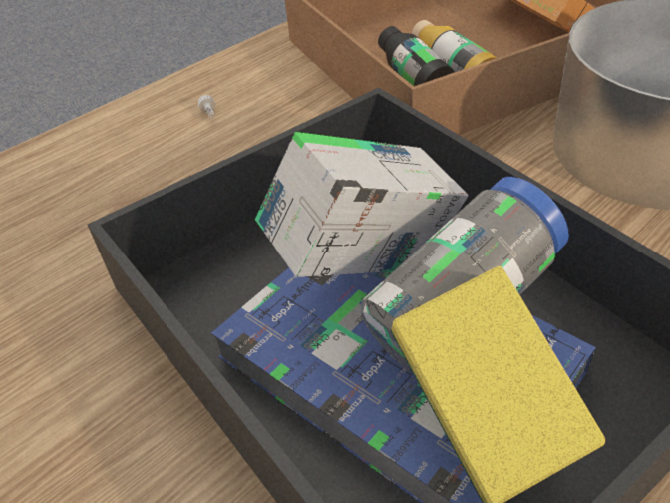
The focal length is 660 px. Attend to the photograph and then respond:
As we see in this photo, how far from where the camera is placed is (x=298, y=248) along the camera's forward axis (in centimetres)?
44.3

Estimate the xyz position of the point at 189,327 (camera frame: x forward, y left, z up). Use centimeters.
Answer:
(54.1, 11.7, -6.1)

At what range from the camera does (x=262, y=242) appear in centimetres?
60.8

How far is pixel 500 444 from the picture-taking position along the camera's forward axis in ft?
1.174

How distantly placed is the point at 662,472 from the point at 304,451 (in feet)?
0.755

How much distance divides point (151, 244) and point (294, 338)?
167 mm

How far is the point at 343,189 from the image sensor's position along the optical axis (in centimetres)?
41.0

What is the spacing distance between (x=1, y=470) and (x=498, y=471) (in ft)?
1.105

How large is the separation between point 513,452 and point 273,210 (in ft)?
0.733

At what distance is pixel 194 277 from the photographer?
22.87 inches

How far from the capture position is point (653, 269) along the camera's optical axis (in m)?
0.465

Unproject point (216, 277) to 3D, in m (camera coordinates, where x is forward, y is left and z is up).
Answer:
(0.579, 0.102, -0.023)

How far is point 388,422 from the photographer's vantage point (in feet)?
1.416

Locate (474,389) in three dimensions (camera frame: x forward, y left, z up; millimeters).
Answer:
(367, -77, -77)

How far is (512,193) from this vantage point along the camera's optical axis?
0.443m

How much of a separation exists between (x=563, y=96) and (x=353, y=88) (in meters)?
0.241

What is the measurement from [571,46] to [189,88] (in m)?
0.449

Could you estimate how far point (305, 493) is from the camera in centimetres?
35.8
